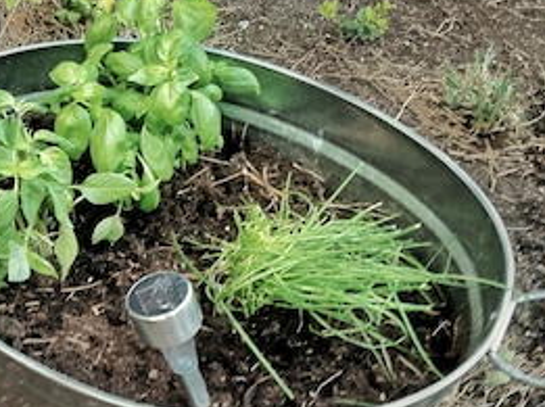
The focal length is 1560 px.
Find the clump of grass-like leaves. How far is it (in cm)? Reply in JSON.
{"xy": [326, 274], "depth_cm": 144.0}
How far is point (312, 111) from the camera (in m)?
1.539
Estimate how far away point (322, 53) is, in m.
1.943
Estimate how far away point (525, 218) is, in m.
1.719
